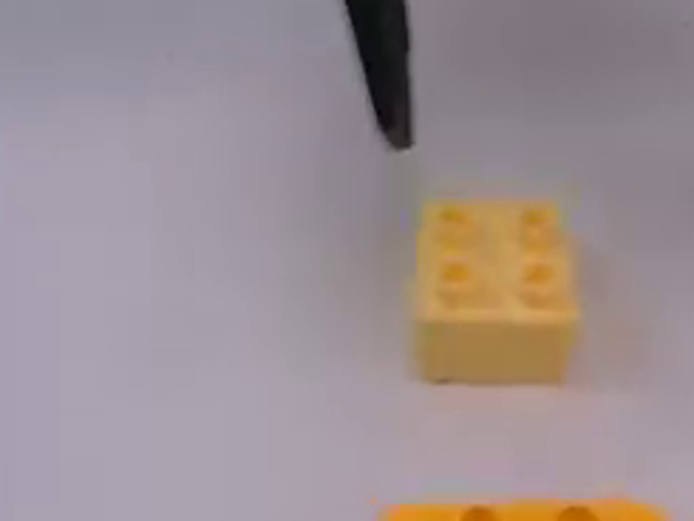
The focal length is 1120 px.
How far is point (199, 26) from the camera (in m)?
0.296
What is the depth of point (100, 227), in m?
0.246
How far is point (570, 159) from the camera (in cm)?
27.8
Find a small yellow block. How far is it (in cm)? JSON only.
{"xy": [497, 315], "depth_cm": 21.5}
